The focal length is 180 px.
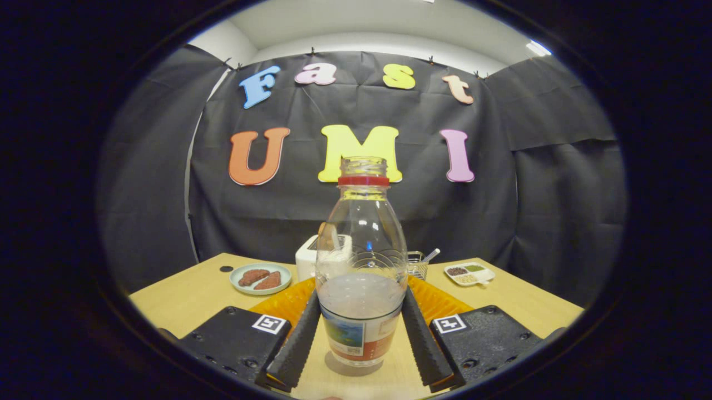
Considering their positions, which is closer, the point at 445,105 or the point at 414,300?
the point at 414,300

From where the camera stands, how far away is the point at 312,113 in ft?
2.380

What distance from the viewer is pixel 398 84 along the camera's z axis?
2.457 ft

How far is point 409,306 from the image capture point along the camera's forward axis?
0.099 m

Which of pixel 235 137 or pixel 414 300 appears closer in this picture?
pixel 414 300

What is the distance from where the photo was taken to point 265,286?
41.4cm

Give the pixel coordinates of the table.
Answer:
[183, 294]

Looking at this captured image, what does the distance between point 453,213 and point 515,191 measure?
1.568ft

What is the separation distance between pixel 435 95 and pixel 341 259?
1066 millimetres

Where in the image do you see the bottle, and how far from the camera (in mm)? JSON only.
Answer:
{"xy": [361, 266], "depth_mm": 96}

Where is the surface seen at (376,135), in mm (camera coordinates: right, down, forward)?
(66, -354, 730)

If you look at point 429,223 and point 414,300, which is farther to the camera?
point 429,223

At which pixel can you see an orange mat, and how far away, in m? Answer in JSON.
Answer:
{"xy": [283, 303], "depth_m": 0.094}

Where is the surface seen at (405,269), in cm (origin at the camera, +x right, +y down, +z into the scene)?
(2.8, 4.6, 10.7)

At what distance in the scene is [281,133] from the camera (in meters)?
0.711

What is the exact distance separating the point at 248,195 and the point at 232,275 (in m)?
0.414

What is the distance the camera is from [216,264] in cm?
51.9

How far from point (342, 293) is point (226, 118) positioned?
3.723 ft

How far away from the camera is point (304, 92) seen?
2.376 ft

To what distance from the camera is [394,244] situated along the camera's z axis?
0.103 m
